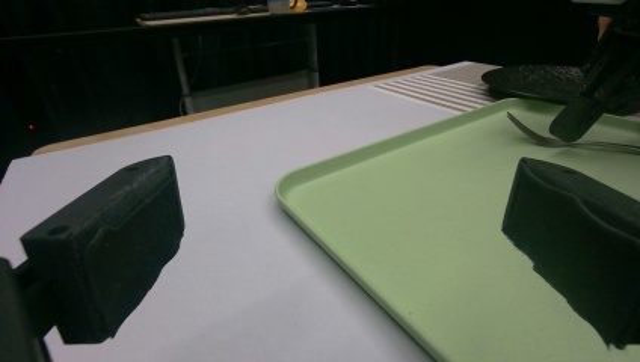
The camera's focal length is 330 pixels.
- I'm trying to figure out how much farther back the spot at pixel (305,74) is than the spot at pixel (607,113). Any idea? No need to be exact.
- roughly 138 centimeters
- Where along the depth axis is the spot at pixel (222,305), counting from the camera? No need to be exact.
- roughly 19 centimeters
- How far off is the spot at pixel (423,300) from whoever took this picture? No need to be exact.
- roughly 18 centimeters
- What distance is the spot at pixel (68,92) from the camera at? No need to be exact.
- roughly 142 centimeters
